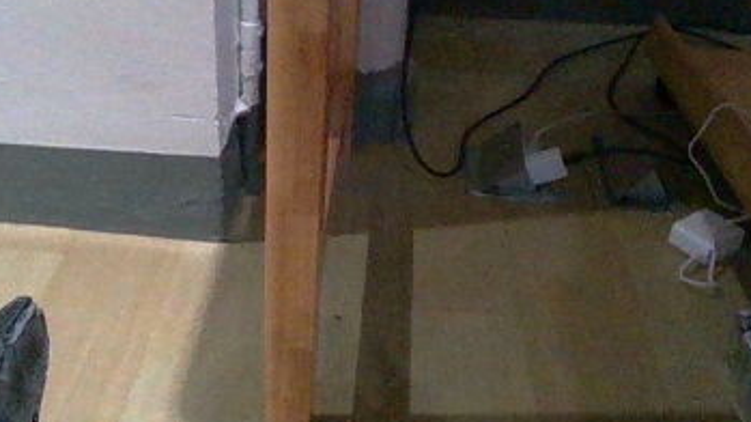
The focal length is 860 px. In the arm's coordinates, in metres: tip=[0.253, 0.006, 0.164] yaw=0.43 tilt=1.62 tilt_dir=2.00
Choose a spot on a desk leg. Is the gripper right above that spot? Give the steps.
Desk leg: pixel (304, 61)
Spot straight below the gripper: below the image
Offset right in the image ~ -0.006 m
Offset up in the image ~ 0.389 m
Image right, in the arm's axes = (cos(yaw), sin(yaw)) = (cos(0.43), sin(0.43)) = (0.909, 0.417)
Image up, in the arm's axes = (-sin(yaw), cos(yaw)) = (-0.417, 0.909)
Move = offset right * image right + offset up * image up = -0.006 * (0.909, 0.417) + 0.389 * (-0.417, 0.909) = (-0.168, 0.351) m
Target = tip + move = (0.253, 0.006) + (-0.168, 0.351) = (0.085, 0.357) m
Distance to move = sqrt((-0.168)**2 + 0.351**2) = 0.389 m
Lined up (within 0.02 m)? 0.389 >= 0.02, so no
